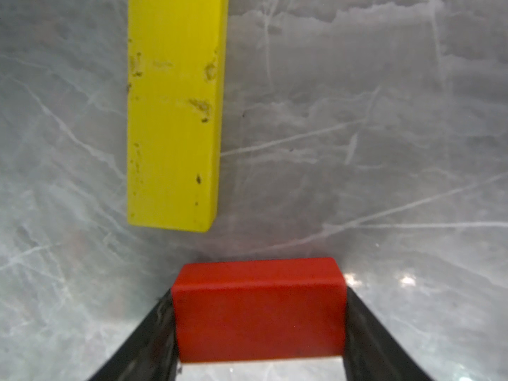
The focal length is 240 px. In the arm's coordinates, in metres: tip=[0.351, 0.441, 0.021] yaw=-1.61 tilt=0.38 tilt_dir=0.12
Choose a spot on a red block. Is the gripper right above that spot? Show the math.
Red block: at (258, 309)
Spot straight below the gripper: (251, 300)
Offset right in the picture ≈ 0.003 m
Offset up in the picture ≈ 0.007 m (measured parallel to the ground, though from here the point appears below the landing spot)
Picture right, in the arm's axes = (cos(yaw), sin(yaw)) = (cos(-1.61), sin(-1.61)) = (-0.039, -0.999)
Picture up, in the arm's axes = (-sin(yaw), cos(yaw)) = (0.999, -0.039)
Move = offset right · picture right + offset up · picture up = 0.003 · (-0.039, -0.999) + 0.007 · (0.999, -0.039) = (0.007, -0.003) m
Target = tip + move = (0.351, 0.441) + (0.007, -0.003) = (0.358, 0.438) m
Length of the move = √(0.007² + (-0.003)²) = 0.008 m
Lined up (within 0.02 m)? 0.008 < 0.02, so yes
